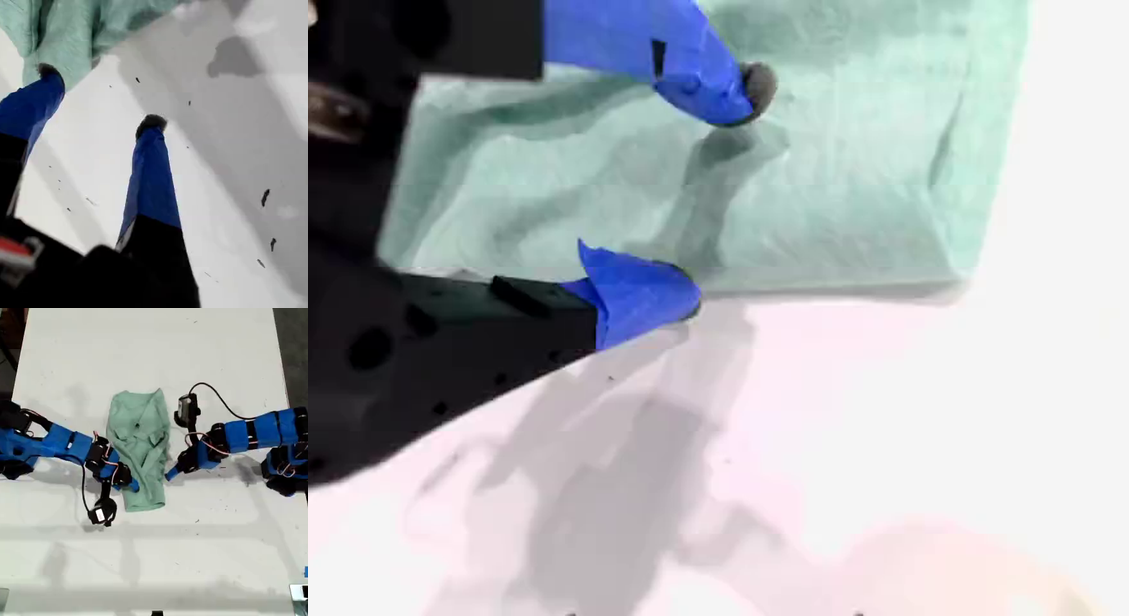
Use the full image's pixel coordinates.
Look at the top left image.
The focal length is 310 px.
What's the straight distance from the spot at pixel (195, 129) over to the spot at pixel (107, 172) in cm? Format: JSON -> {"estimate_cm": 9.6}
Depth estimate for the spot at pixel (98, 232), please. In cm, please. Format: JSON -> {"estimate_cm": 31.6}
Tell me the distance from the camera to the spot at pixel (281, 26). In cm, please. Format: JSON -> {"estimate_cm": 16.3}
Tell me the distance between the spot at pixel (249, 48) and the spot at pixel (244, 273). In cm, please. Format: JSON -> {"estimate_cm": 16.6}
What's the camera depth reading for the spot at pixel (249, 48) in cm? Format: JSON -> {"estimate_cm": 17.4}
